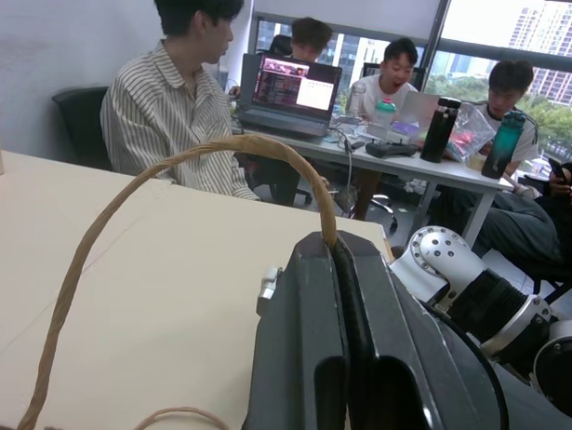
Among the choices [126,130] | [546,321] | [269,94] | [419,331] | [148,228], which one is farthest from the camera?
[269,94]

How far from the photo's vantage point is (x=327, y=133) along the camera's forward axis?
112.3 cm

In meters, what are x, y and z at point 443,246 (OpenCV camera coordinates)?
(0.140, 0.028, 0.322)

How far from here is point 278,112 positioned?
115.1 centimetres

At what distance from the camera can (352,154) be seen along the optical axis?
1043 mm

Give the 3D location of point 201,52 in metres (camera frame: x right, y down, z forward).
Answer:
(-0.211, -0.405, 0.904)

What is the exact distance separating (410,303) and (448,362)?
0.012 m

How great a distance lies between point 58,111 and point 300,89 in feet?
2.248

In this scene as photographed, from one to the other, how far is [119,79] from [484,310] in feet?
2.853

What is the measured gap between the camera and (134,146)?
840 mm

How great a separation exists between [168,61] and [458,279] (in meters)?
0.842

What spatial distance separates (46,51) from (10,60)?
9.8 centimetres

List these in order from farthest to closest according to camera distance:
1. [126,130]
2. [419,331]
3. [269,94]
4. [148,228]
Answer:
1. [269,94]
2. [126,130]
3. [148,228]
4. [419,331]

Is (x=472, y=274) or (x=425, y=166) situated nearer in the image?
(x=472, y=274)

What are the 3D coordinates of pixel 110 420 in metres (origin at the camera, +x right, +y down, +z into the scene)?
(-0.142, 0.167, 0.291)

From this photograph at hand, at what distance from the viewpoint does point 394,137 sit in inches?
45.74

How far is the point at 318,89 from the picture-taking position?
109.9 centimetres

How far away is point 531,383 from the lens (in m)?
0.289

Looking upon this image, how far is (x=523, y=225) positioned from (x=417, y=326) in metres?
1.394

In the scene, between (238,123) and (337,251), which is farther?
(238,123)

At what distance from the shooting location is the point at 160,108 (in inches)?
34.16

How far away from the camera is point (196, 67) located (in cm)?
93.4

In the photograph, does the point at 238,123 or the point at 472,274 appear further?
the point at 238,123
